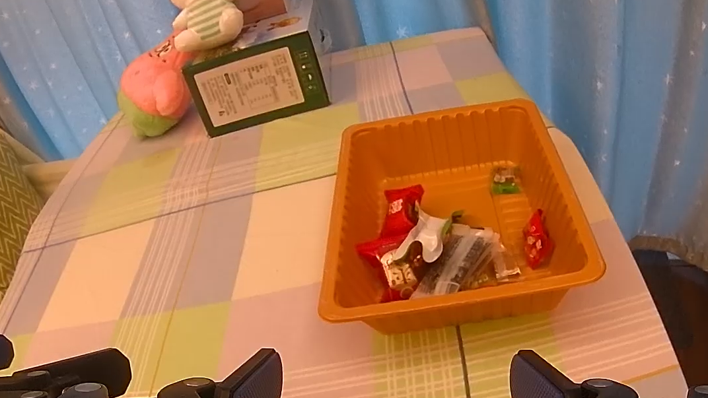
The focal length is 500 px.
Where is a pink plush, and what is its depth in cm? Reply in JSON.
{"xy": [153, 82], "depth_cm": 73.9}
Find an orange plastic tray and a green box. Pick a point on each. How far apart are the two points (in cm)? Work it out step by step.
Orange plastic tray: at (450, 151), depth ≈ 56.0 cm
Green box: at (274, 70), depth ≈ 69.3 cm
Offset across the image ≈ 28.6 cm
Depth offset = 69.3 − 56.0 = 13.3 cm
Total distance = √(offset across the image² + depth offset²) = √(28.6² + 13.3²) = 31.5 cm
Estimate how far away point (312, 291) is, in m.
0.478
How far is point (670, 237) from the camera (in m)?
1.273
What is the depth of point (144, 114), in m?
0.755
